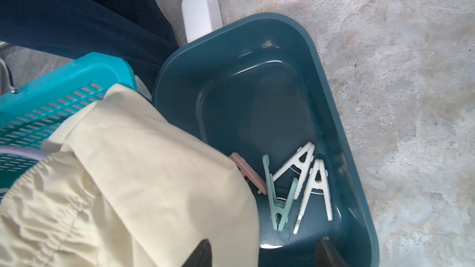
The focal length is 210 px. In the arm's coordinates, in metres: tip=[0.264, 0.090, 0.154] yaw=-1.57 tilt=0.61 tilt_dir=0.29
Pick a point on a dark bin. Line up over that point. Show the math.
Dark bin: pixel (342, 142)
Spot straight below the gripper: (293, 200)
Offset right in the picture ≈ 0.045 m
Offset up in the picture ≈ 0.053 m
Picture right, in the arm's axes = (cos(yaw), sin(yaw)) = (cos(-1.57), sin(-1.57)) = (0.001, -1.000)
Picture up, in the arm's axes = (-sin(yaw), cos(yaw)) = (1.000, 0.001)
Move = offset right · picture right + offset up · picture up = 0.045 · (0.001, -1.000) + 0.053 · (1.000, 0.001) = (0.053, -0.045) m
New position = tip + move = (0.264, 0.090) + (0.053, -0.045) = (0.317, 0.045) m
Length of the move = √(0.053² + (-0.045)²) = 0.070 m
Already lined up (within 0.02 m)? 0.070 ≥ 0.02, so no
